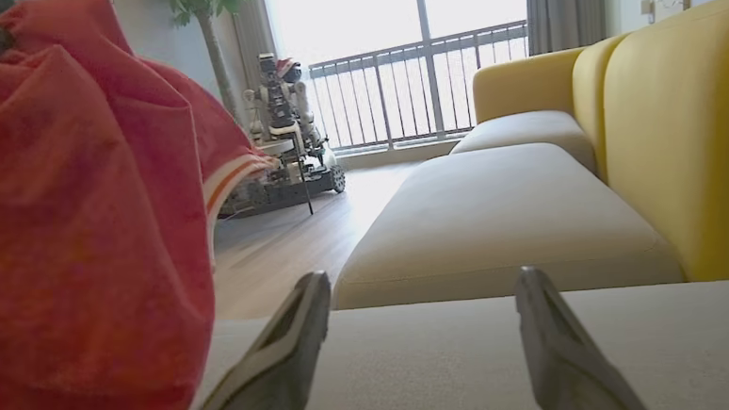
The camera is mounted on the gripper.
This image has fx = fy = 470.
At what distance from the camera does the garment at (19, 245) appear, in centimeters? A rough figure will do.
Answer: About 19 cm.
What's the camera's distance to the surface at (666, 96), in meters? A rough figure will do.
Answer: About 0.75 m.
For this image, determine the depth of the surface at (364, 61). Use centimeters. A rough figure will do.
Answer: About 429 cm.
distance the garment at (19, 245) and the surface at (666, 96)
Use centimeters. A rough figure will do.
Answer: About 87 cm.
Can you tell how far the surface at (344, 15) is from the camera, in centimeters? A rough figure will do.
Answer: About 427 cm.
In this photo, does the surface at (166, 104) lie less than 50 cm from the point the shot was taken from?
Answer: Yes.
